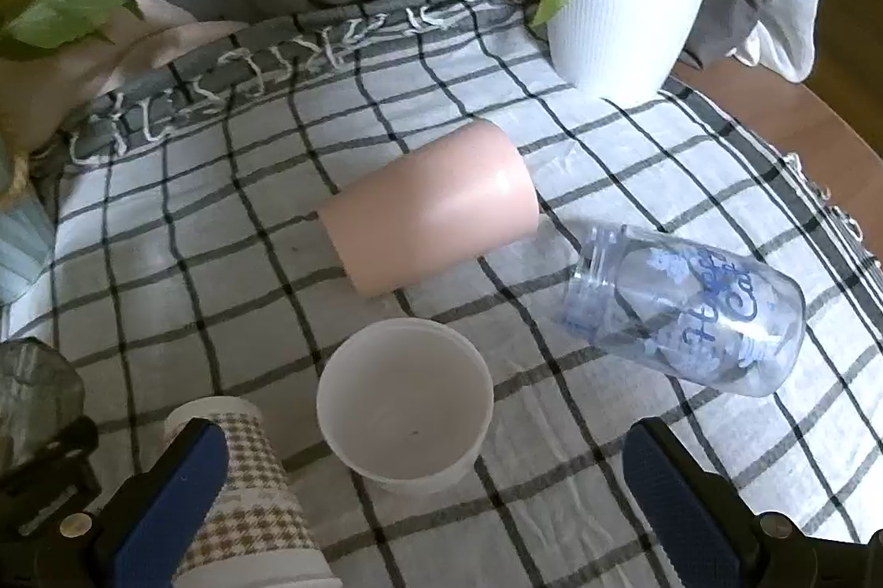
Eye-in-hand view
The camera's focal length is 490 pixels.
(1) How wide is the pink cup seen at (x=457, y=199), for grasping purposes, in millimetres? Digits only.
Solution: 63
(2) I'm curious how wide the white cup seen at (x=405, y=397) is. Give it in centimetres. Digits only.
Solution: 6.8
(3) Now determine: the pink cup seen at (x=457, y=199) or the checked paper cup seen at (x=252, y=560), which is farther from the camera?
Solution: pink cup
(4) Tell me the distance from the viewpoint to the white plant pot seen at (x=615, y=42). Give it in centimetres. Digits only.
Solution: 32.0
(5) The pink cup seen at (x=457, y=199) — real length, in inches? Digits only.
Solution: 4.1
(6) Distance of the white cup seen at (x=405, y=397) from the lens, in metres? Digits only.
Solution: 0.182
